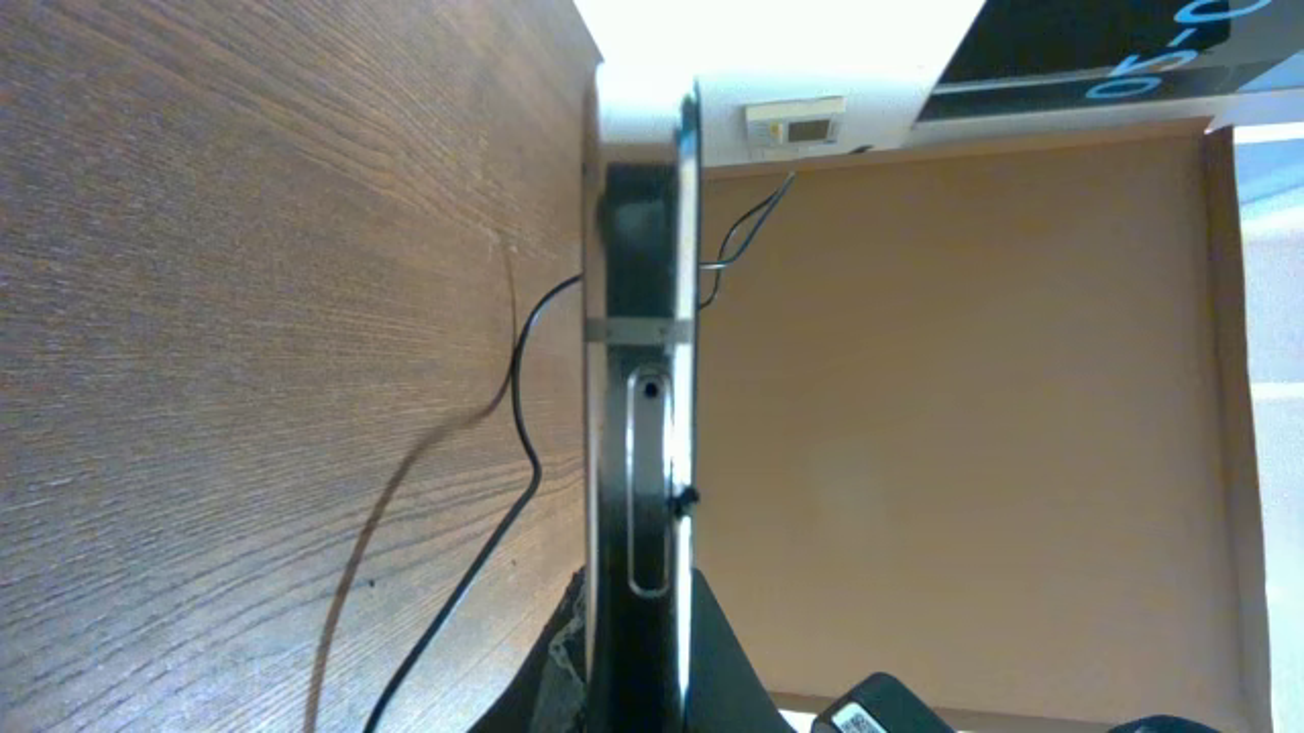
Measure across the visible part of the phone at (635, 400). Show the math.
Real size ~ 1.1 cm
Edge pixels: (585, 400), (693, 400)
Size in pixels = 693 - 585 = 108 px
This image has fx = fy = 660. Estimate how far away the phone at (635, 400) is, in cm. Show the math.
Depth = focal length * real size / size in pixels = 660 * 1.1 / 108 = 6.7 cm
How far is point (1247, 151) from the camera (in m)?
0.826
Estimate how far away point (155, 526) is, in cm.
17.2
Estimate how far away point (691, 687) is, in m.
0.069
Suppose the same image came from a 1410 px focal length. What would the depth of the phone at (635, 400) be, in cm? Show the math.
Depth = focal length * real size / size in pixels = 1410 * 1.1 / 108 = 14.4 cm
